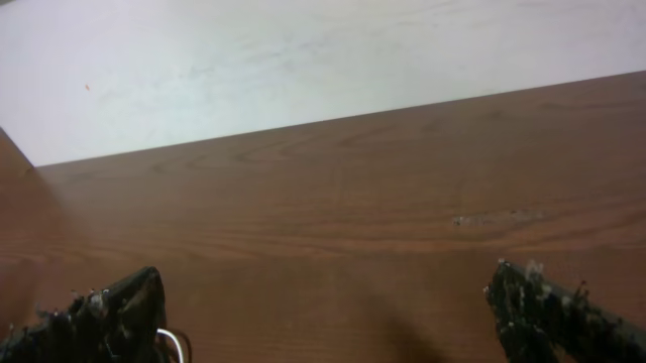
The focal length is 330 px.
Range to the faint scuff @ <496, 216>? It's 31.8 cm away.
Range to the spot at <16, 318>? It's 38.1 cm away.
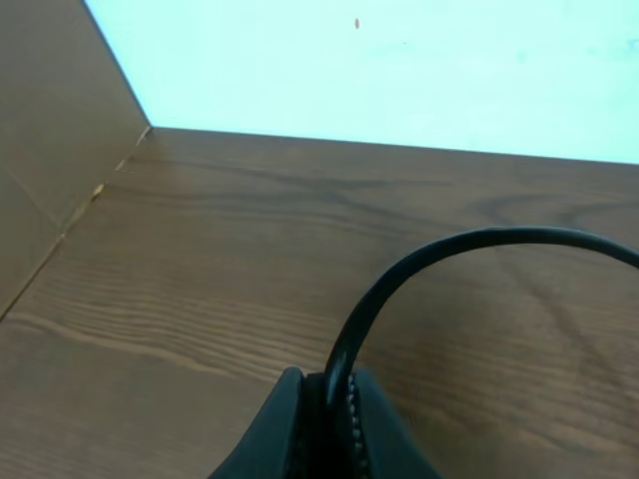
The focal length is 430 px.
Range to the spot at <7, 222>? It's 49.9 cm away.
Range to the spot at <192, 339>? It's 45.3 cm away.
